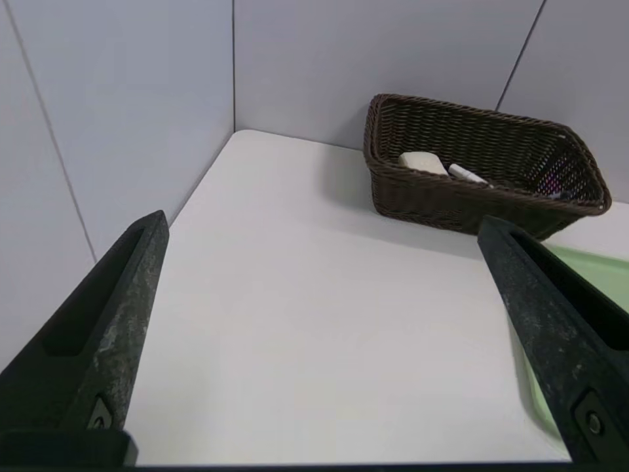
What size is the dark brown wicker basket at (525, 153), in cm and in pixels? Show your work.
Physical span ≈ 29.4 cm
Edge pixels: (363, 150), (610, 196)
Span in the image = √((610 − 363)² + (196 − 150)²) = 251 px
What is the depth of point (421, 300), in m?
0.479
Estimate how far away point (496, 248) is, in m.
0.113
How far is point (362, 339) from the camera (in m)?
0.436
